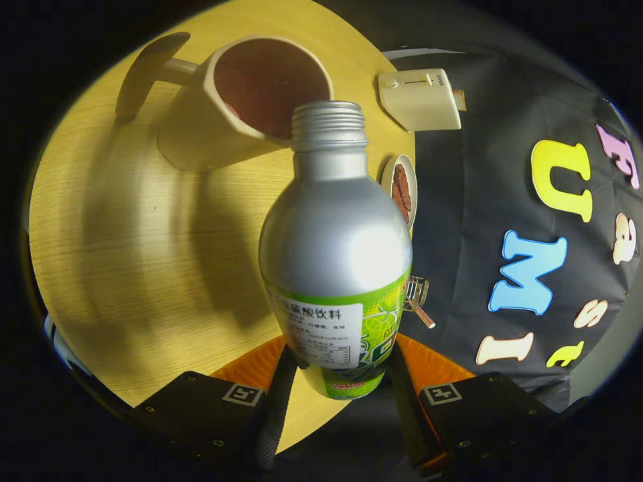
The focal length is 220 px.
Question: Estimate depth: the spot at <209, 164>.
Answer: 13.8 centimetres

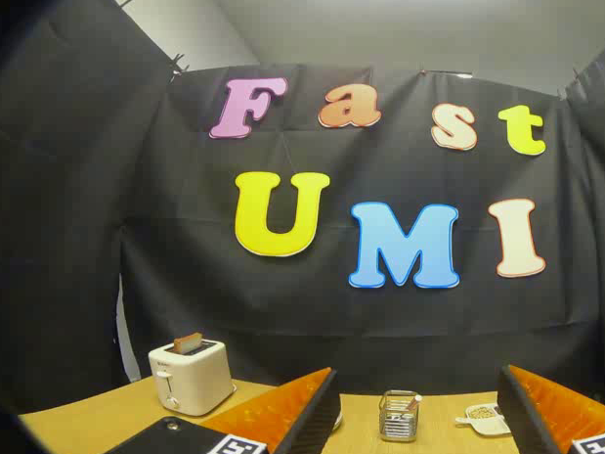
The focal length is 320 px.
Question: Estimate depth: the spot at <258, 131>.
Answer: 117.7 centimetres

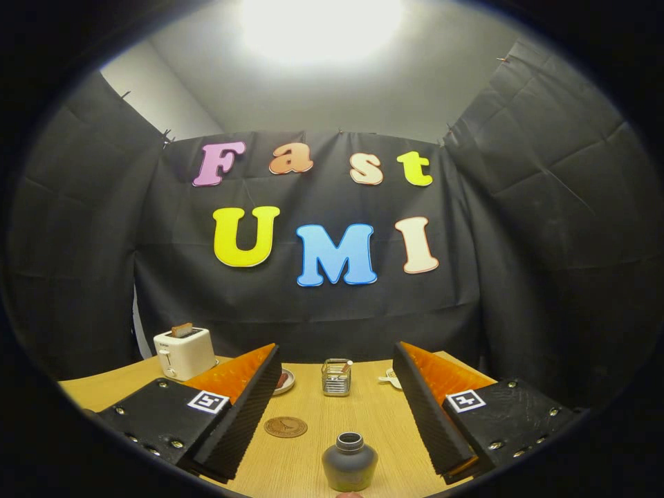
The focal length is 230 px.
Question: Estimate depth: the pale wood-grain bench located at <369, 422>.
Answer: 33.0 centimetres

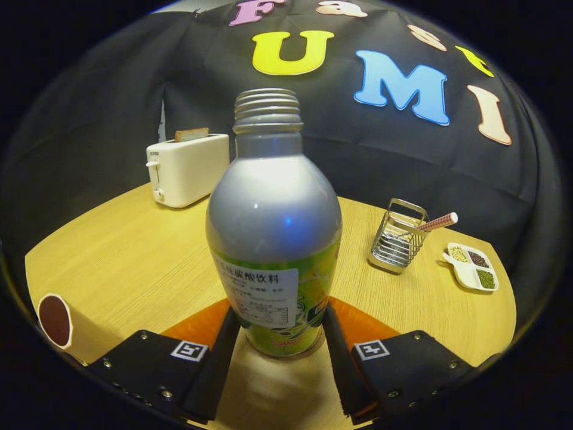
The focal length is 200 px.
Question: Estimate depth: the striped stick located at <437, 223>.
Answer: 18.5 centimetres

